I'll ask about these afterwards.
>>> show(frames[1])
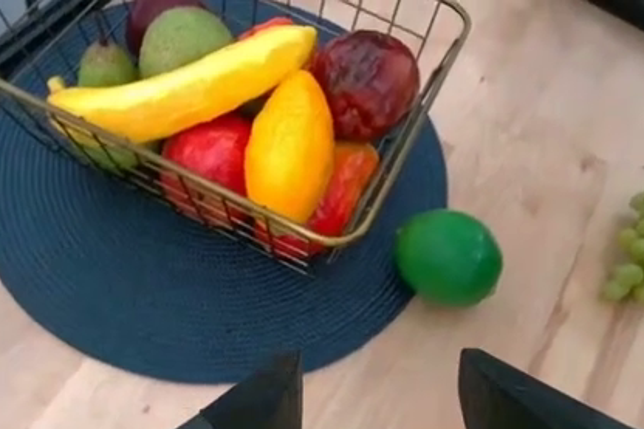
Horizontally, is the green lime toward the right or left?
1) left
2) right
2)
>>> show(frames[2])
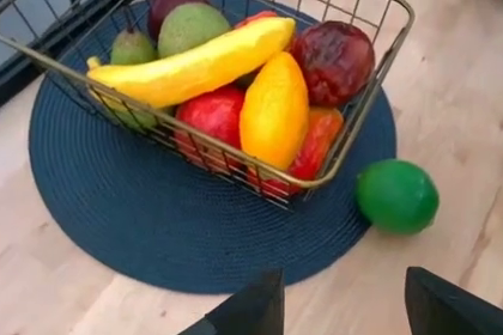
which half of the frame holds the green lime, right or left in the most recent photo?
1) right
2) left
1)
